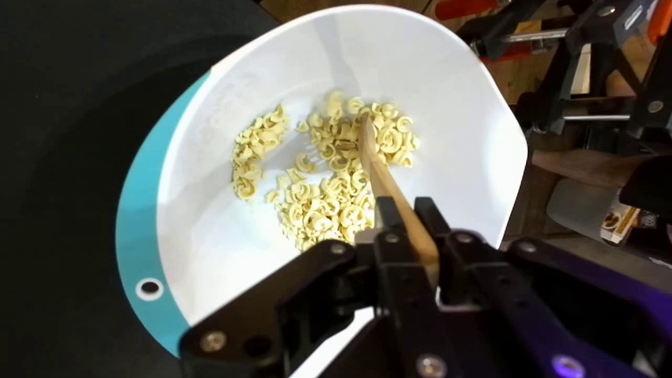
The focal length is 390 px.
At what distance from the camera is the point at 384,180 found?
18.4 centimetres

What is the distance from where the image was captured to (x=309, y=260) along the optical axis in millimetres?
115

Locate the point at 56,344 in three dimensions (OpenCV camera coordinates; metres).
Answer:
(-0.258, 0.142, 0.353)

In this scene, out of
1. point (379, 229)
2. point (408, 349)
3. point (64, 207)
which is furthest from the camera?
point (64, 207)

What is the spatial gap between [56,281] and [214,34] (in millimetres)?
265

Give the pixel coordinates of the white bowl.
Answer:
(446,94)

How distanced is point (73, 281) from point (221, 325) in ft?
1.12

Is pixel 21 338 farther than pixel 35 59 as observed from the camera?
Yes

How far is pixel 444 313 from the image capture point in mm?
95

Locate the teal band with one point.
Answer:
(137, 226)

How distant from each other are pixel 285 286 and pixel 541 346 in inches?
2.38

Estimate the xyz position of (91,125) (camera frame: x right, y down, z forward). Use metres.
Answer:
(-0.213, -0.056, 0.332)

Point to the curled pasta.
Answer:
[325, 210]

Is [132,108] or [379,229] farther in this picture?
[132,108]

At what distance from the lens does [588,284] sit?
10.3 centimetres

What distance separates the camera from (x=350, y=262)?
11.9cm

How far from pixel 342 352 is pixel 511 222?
1.81 meters

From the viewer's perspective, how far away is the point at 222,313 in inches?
3.66

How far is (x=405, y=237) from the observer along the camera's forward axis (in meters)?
0.13

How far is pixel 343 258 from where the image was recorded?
11.6 centimetres
